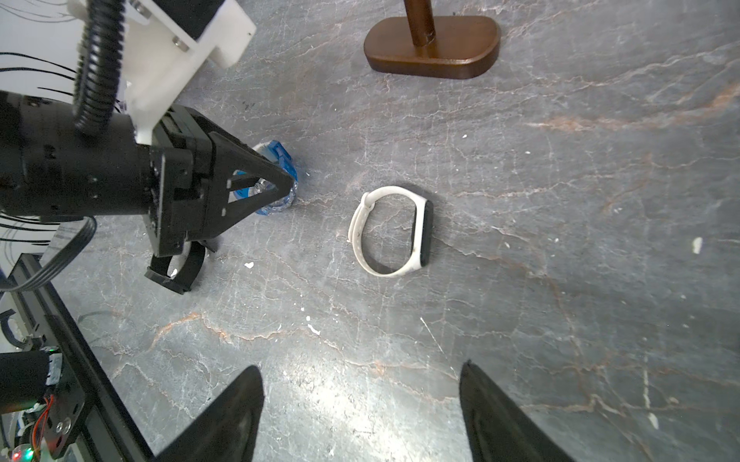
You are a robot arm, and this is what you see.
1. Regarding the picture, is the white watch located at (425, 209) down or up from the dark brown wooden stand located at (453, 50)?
down
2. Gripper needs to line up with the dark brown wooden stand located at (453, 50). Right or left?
right
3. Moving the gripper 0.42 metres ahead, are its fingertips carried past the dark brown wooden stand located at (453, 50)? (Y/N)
Y
